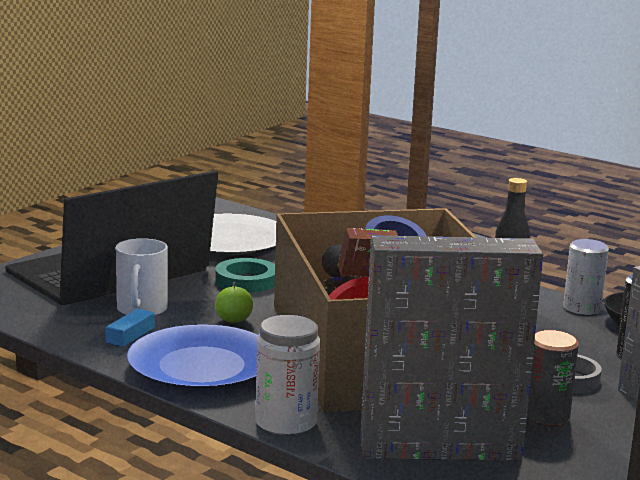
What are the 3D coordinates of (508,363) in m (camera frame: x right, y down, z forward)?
(0.243, 0.159, 1.544)

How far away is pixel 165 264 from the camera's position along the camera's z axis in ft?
6.611

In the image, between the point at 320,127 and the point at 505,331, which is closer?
the point at 505,331

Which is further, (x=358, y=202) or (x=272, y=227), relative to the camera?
(x=358, y=202)

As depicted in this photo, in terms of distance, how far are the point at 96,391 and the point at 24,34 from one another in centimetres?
213.0

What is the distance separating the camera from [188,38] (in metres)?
6.243

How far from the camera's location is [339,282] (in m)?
1.958

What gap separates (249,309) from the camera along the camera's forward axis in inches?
78.07

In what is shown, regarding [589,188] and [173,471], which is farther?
[589,188]

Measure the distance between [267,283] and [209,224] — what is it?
0.519 feet

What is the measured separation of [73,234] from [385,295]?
69.8 centimetres

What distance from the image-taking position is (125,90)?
231.94 inches

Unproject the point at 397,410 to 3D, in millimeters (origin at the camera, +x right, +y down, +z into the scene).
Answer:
(101, 222, 1560)

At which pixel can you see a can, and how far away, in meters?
(585, 277), 2.059 meters

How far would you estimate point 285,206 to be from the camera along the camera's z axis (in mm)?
5610

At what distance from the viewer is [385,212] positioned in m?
2.052

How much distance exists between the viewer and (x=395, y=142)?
269.81 inches

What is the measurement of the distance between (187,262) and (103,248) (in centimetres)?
19.3
